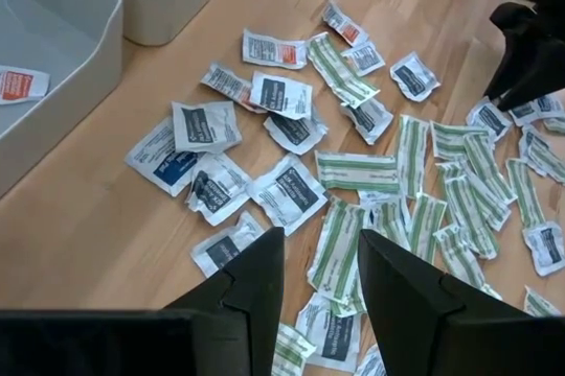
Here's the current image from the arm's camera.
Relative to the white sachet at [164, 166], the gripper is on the right.
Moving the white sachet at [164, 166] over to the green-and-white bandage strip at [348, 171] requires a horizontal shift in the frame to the right.
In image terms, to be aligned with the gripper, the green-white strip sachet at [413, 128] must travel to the left.
